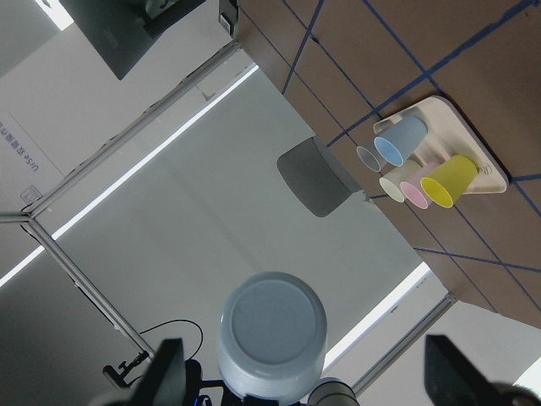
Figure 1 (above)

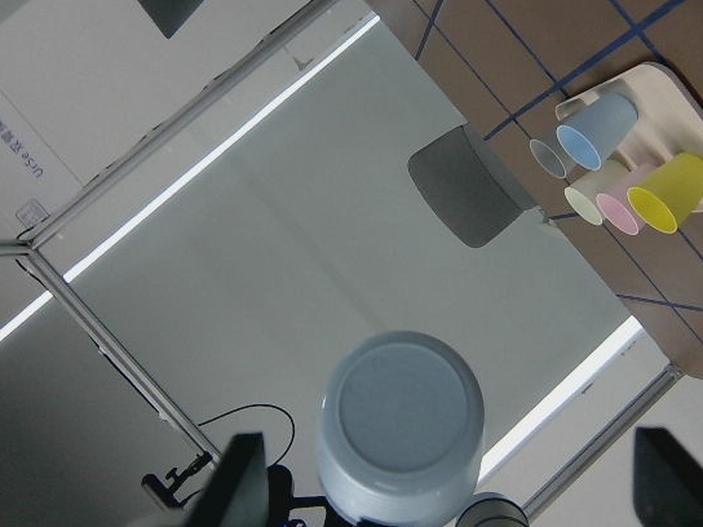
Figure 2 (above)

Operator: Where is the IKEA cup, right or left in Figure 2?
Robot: right
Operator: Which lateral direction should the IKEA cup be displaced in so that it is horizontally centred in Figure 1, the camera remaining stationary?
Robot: left
